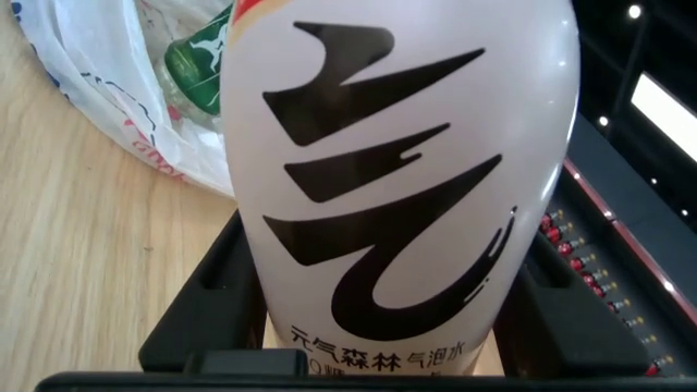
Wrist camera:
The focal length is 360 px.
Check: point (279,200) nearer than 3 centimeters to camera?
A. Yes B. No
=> B
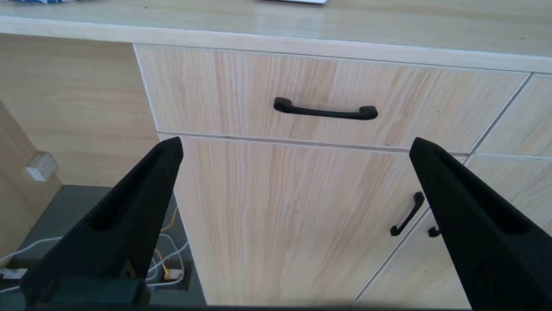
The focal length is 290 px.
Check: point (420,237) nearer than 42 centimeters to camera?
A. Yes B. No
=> B
